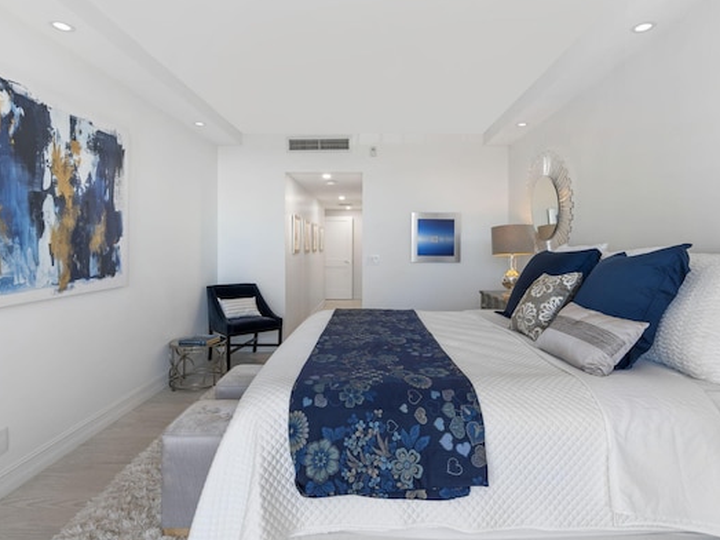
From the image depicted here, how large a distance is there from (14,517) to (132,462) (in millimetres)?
515

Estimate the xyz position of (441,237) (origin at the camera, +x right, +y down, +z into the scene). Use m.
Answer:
(0.98, -0.38, 4.85)

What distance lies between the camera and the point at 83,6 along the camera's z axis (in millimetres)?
2239

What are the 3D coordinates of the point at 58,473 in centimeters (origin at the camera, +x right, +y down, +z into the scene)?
(-163, 110, 232)

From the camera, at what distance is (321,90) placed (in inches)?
132

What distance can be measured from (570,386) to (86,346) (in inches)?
113

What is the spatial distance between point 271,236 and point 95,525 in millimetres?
3477

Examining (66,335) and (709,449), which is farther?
(66,335)

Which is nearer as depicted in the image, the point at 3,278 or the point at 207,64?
the point at 3,278

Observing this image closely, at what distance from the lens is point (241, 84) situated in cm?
328

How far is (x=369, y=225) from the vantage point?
4908 millimetres

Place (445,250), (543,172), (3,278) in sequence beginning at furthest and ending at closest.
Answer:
(445,250), (543,172), (3,278)

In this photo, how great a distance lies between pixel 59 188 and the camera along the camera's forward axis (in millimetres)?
2493

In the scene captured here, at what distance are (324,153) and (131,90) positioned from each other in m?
2.14

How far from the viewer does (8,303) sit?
2151 millimetres

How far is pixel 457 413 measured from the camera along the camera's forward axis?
1.24 m

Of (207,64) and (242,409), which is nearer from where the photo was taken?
(242,409)

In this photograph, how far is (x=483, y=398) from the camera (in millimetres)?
1268

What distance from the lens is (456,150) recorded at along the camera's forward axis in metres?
4.81

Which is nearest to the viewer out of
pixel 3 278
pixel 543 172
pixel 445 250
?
pixel 3 278

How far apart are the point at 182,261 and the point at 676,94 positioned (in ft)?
13.2

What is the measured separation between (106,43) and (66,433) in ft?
7.59

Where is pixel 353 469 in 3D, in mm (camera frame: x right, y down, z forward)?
(-17, 588, 1215)
